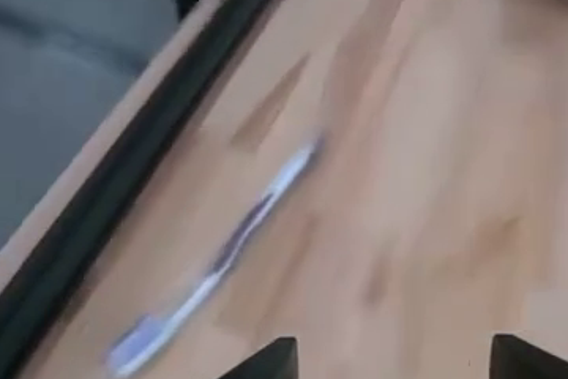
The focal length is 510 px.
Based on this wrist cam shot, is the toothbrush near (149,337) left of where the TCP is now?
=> yes
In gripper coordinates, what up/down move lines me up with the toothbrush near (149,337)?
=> down: 2.4 in
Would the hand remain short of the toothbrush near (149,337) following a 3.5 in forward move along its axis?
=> yes
